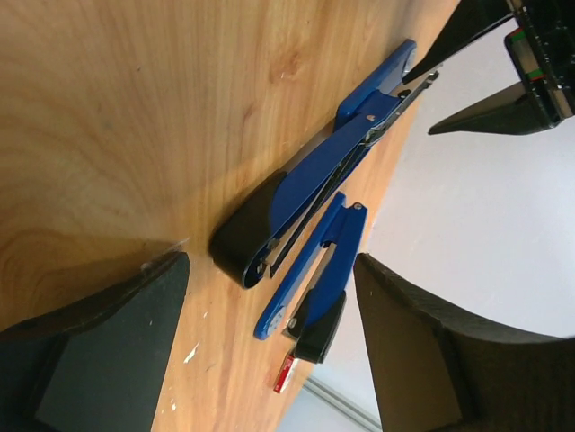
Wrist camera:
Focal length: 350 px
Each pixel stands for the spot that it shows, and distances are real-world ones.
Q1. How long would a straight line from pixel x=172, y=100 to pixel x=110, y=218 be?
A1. 4.2 centimetres

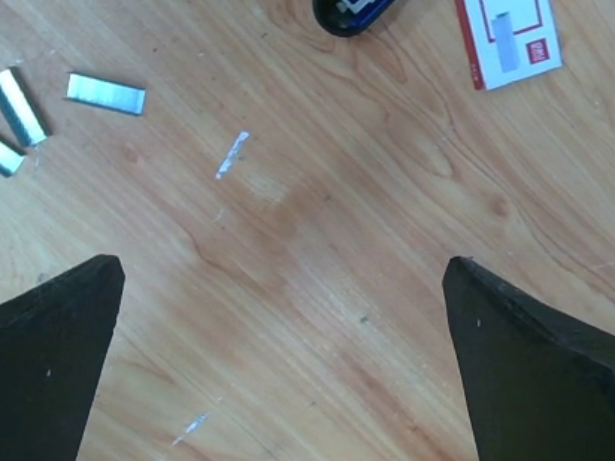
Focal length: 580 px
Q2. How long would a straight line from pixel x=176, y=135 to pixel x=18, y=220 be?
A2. 8.6 centimetres

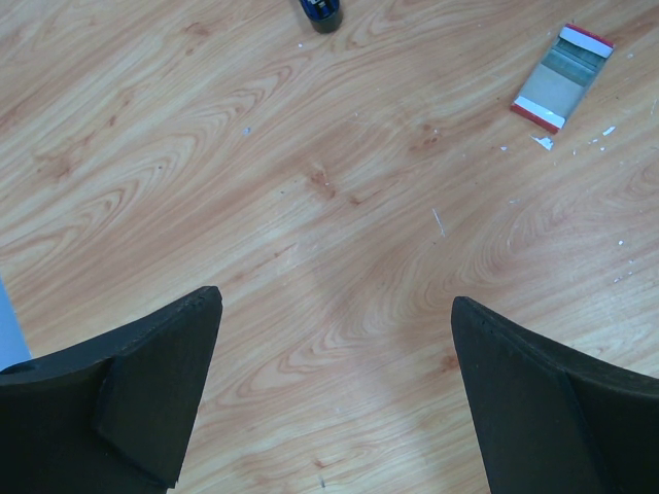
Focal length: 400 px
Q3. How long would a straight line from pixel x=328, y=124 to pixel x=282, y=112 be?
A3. 4.1 centimetres

